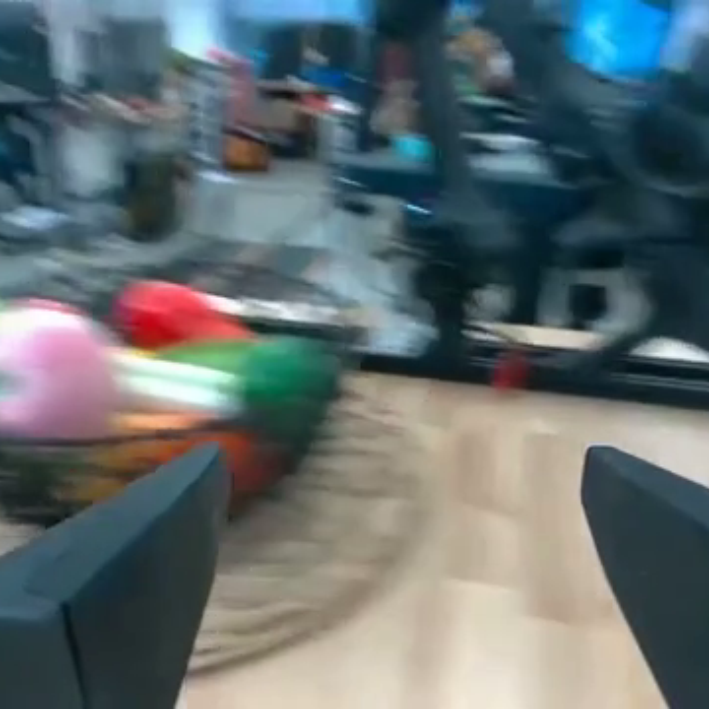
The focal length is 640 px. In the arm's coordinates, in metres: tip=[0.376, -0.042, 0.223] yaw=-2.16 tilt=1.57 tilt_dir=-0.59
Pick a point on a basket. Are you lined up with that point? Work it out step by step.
Basket: at (111, 463)
Going straight down, the gripper lands: below the image
Error right in the image ≈ -0.130 m
Error up in the image ≈ 0.200 m
Image right, in the arm's axes = (cos(yaw), sin(yaw)) = (cos(-2.16), sin(-2.16)) = (-0.556, -0.831)
Image up, in the arm's axes = (-sin(yaw), cos(yaw)) = (0.831, -0.556)
Move = error right · image right + error up · image up = -0.130 · (-0.556, -0.831) + 0.200 · (0.831, -0.556) = (0.238, -0.003) m
Goal = tip + move = (0.376, -0.042) + (0.238, -0.003) = (0.614, -0.045) m
Length of the move = √(0.238² + (-0.003)²) = 0.238 m
Lined up (within 0.02 m)? 0.238 ≥ 0.02, so no
